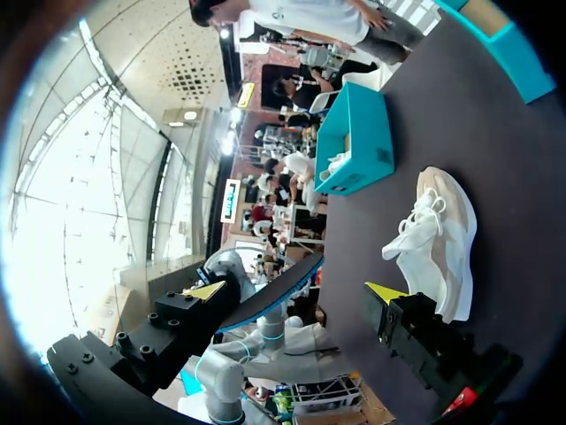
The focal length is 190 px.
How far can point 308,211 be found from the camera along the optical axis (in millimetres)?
2955

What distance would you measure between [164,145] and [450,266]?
7.065m

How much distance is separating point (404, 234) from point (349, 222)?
1.662 feet

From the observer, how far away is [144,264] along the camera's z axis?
4.131 metres

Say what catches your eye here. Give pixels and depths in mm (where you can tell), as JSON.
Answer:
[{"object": "insole", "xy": [279, 297]}, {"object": "shoe", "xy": [439, 240], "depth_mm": 198}, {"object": "teal box", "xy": [358, 136], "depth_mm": 439}]

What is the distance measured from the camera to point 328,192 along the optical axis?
763 millimetres

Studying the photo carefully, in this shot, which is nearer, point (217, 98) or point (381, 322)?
point (381, 322)

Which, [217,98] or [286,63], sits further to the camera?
[217,98]

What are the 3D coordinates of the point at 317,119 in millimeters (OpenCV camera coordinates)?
(530, -2443, 4190)

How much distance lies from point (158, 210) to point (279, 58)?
6.169m

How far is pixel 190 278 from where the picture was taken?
6.204m

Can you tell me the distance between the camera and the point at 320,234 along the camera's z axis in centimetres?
304.1

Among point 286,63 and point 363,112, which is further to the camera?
point 286,63

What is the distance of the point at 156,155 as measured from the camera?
458.4 centimetres

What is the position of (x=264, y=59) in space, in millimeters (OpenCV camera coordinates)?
(-1001, -5106, 4357)

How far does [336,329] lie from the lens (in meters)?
0.681

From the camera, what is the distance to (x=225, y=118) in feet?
18.399

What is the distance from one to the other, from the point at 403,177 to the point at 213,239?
23.942 ft
